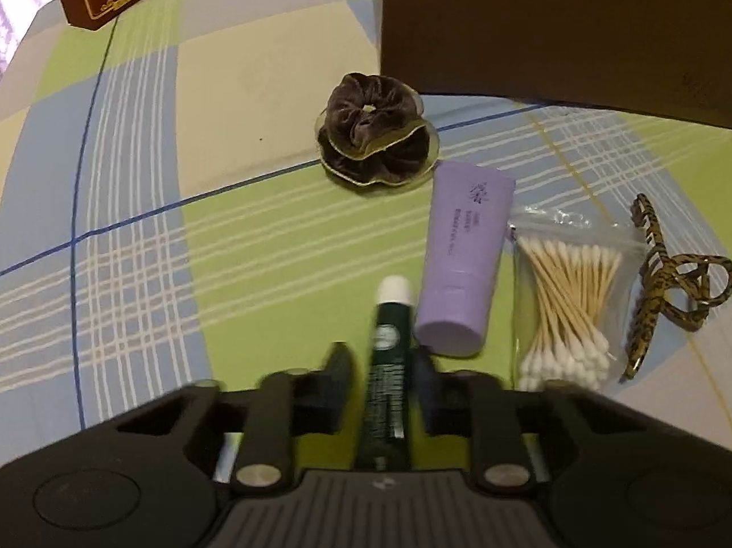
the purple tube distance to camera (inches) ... 7.3
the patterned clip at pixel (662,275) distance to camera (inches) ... 6.4
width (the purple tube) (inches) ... 1.2
